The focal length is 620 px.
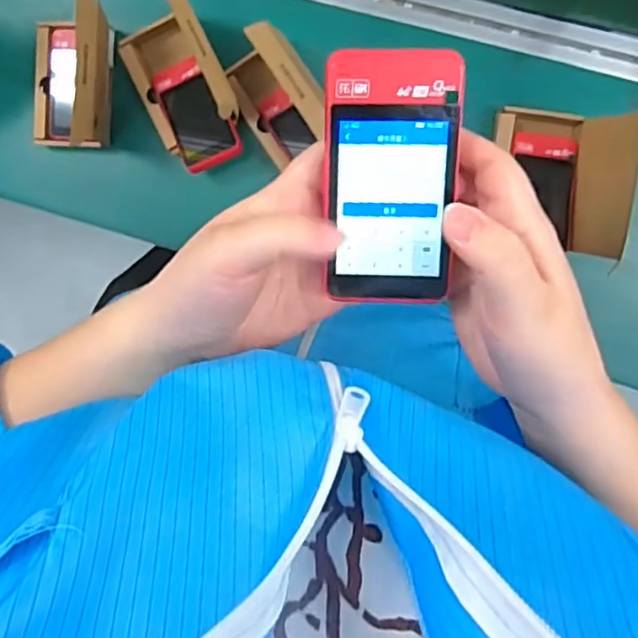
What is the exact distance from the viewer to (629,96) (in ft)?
2.06

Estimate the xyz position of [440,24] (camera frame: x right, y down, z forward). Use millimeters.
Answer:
(132, -322, 648)

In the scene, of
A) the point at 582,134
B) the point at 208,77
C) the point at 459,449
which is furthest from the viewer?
the point at 582,134

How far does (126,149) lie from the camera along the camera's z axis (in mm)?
667

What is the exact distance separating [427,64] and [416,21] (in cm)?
43.6

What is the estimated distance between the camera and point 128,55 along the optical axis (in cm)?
62.1

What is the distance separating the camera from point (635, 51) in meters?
0.67

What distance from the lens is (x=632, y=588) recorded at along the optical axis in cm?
25.6

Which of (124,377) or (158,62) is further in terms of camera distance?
(158,62)

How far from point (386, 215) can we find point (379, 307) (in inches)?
5.25

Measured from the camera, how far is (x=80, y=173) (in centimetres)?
69.6

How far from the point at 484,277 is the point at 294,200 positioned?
9.6 centimetres

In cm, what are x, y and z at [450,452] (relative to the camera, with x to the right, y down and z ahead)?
(5.5, 5.4, 28.9)

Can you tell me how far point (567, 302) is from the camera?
0.923 feet

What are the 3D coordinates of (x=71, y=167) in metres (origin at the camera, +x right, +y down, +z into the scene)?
(-0.293, -0.179, 0.693)

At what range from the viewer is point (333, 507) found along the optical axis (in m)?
0.27

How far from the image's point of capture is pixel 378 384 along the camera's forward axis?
29.8 centimetres

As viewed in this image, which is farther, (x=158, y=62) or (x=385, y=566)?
(x=158, y=62)

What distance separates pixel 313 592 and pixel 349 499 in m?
0.04

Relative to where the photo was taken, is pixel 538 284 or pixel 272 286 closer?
pixel 538 284

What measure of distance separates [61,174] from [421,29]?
447mm

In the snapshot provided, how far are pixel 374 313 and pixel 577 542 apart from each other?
187mm

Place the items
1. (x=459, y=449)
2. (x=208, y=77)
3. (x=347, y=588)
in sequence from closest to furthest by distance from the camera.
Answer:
(x=347, y=588) < (x=459, y=449) < (x=208, y=77)
